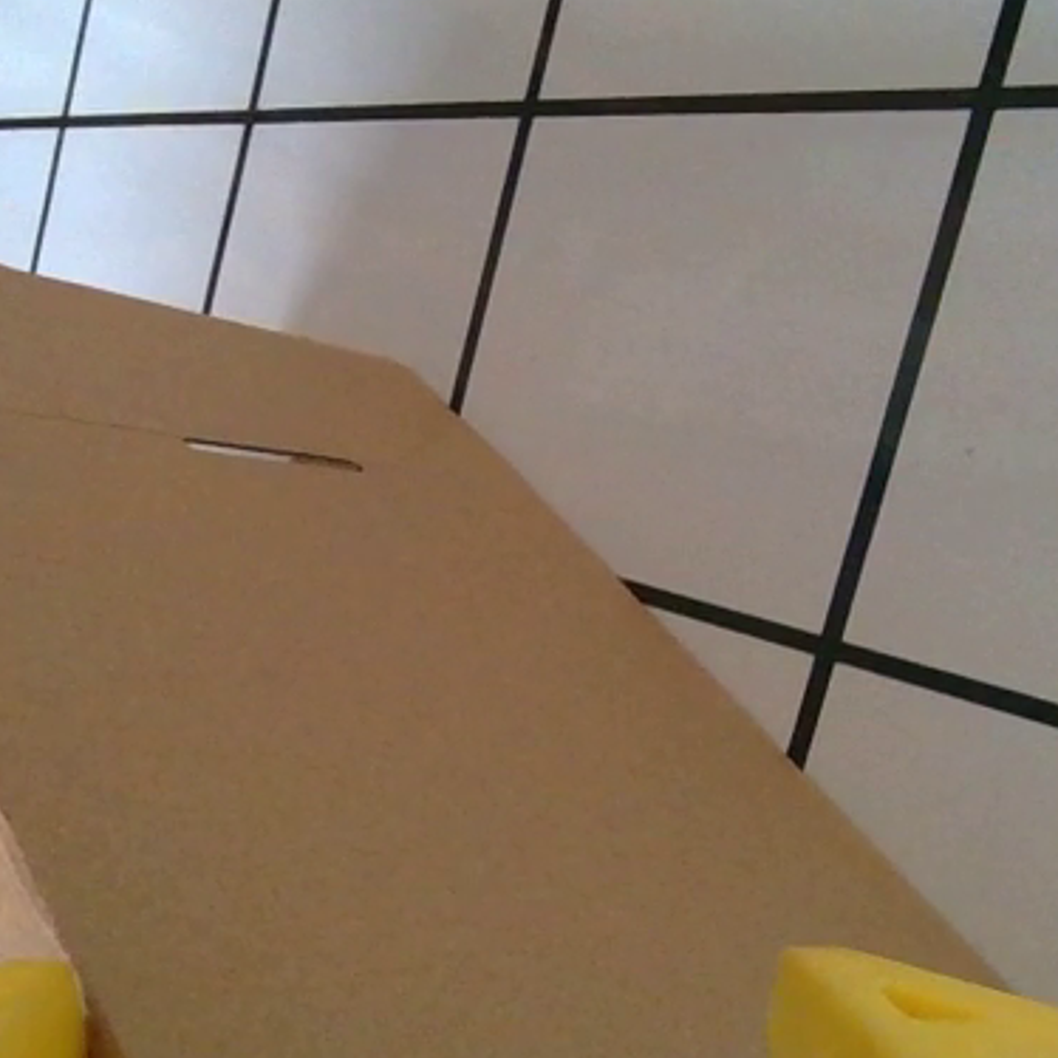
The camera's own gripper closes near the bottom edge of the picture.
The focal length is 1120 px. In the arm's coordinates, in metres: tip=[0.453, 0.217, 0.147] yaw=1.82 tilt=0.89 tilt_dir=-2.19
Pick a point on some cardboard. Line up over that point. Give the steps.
Cardboard: pixel (420, 878)
Where the gripper would land: (814, 910)
Gap right in the image ≈ -0.021 m
Gap up in the image ≈ 0.008 m
Image right, in the arm's axes = (cos(yaw), sin(yaw)) = (cos(1.82), sin(1.82)) = (-0.247, 0.969)
Image up, in the arm's axes = (-sin(yaw), cos(yaw)) = (-0.969, -0.247)
Move = gap right · image right + gap up · image up = -0.021 · (-0.247, 0.969) + 0.008 · (-0.969, -0.247) = (-0.003, -0.022) m
Target = tip + move = (0.453, 0.217) + (-0.003, -0.022) = (0.450, 0.195) m
Length of the move = √((-0.003)² + (-0.022)²) = 0.022 m
Lined up before the move (within 0.02 m)? 0.022 ≥ 0.02, so no
